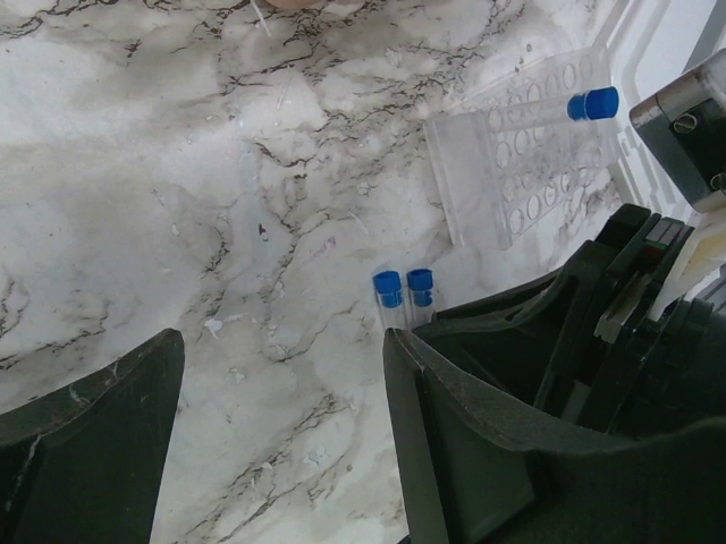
Query: How far should you strafe to line up with the blue cap seen at (593, 104)? [mm] No need to be exact. Answer in JSON. Positive means left.
Result: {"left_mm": -128}
Query: What's the approach distance from the fingertips to the small vial seen at (387, 280)? [mm] No need to be exact. Answer in JSON.
Result: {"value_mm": 81}
Query: Quick check: fingertips to the blue cap seen at (593, 104), along the approach axis, how far? [mm] No need to be exact. Answer in JSON.
Result: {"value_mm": 106}
Query: How far does the small vial seen at (387, 280) sit to either side of the jaws? [mm] No need to be exact. Answer in JSON. Use signs: + is left.
Result: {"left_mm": -48}
